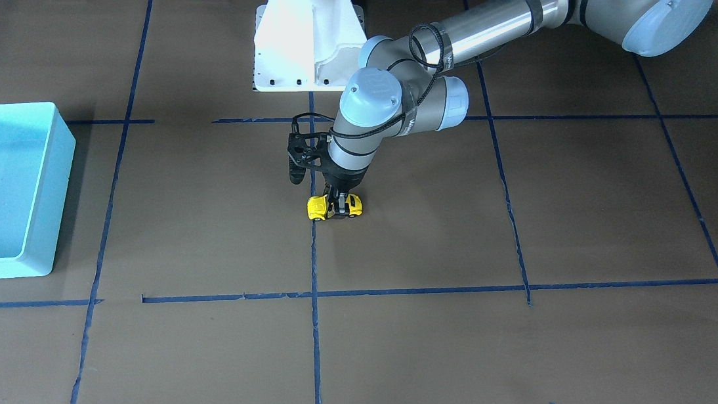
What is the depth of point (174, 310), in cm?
81.1
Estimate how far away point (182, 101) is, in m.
1.006
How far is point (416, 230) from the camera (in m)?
0.894
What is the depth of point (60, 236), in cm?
85.6
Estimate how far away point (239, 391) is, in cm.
76.0
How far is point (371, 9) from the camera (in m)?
1.135
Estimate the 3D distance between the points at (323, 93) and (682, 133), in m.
0.815
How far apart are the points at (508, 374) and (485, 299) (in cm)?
13.8
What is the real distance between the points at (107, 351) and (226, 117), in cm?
52.4
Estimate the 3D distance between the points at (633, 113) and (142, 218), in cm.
109.9
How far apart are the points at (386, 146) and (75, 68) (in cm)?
72.3
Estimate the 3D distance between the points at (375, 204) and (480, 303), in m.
0.279
